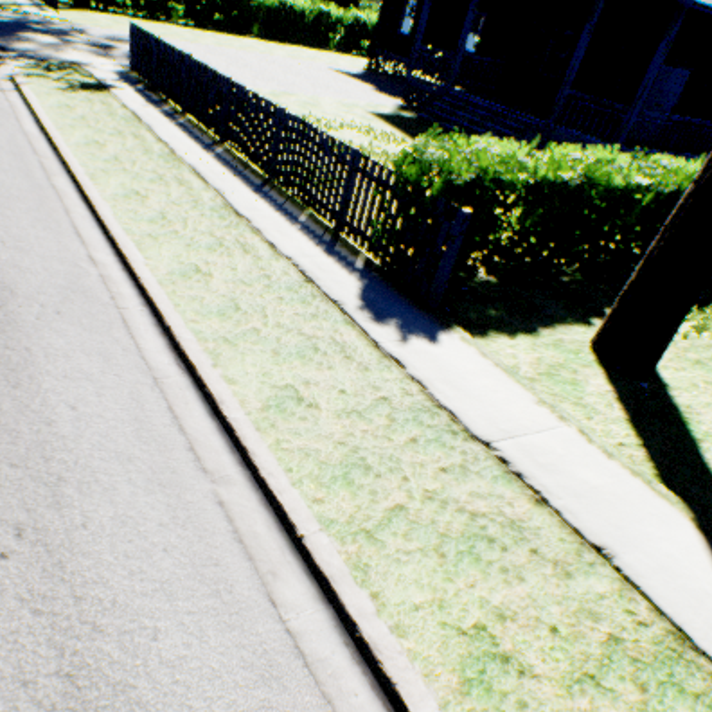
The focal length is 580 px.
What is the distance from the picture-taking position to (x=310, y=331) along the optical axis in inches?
249

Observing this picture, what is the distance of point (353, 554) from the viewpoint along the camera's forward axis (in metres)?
3.79

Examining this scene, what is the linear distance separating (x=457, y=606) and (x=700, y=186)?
18.1 feet

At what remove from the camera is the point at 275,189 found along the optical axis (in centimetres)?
1050

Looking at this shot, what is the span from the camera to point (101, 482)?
12.8ft

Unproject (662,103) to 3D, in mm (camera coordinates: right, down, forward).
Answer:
(10289, -8447, 21655)

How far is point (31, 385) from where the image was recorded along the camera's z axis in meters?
4.60

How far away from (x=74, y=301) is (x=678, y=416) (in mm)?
6813

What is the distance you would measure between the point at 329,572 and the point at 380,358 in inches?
115

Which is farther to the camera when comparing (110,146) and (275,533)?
(110,146)

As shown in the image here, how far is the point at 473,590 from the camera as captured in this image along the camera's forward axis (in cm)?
380

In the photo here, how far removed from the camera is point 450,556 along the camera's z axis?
4.01m

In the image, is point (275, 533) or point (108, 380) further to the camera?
point (108, 380)

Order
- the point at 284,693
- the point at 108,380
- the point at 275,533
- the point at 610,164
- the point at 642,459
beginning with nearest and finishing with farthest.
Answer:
1. the point at 284,693
2. the point at 275,533
3. the point at 108,380
4. the point at 642,459
5. the point at 610,164

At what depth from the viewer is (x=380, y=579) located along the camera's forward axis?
3.67 m

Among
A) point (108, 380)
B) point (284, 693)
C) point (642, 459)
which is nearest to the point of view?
point (284, 693)

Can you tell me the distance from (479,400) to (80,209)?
611 centimetres

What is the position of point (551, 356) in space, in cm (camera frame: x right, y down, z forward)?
(239, 5, 745)

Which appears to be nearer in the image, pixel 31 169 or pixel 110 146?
pixel 31 169

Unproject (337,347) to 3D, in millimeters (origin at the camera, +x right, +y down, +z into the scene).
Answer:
(-220, -64, 6153)

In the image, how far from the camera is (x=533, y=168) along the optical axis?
8243mm

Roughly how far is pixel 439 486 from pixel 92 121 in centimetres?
1095

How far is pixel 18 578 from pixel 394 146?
1565cm
